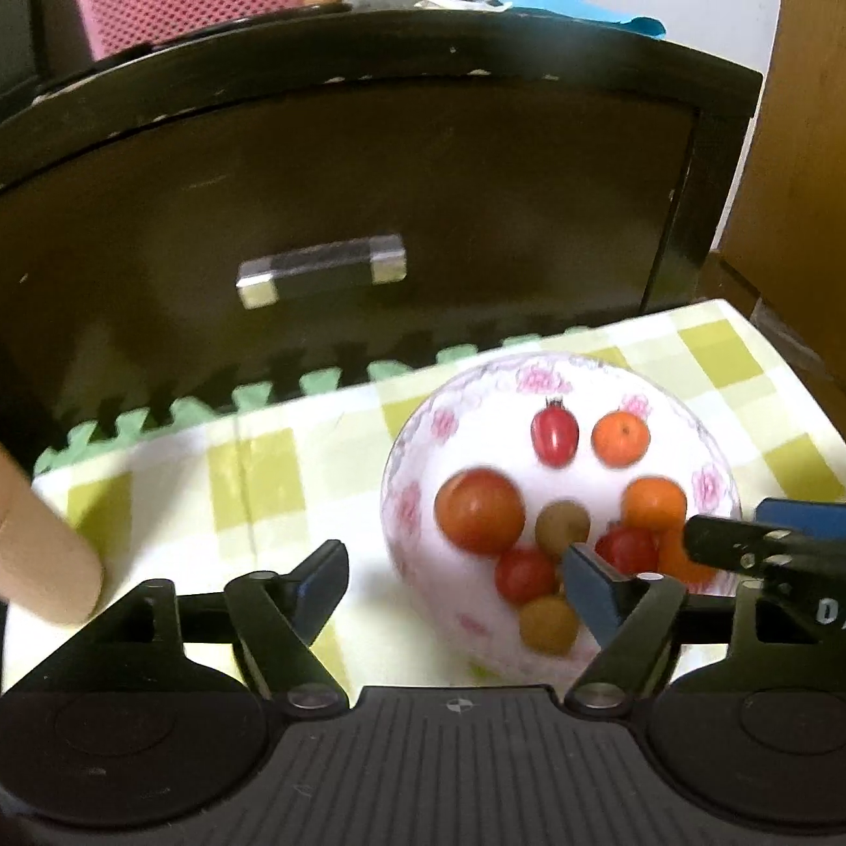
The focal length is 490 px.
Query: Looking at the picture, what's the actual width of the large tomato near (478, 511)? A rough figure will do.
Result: I'd say 4 cm.
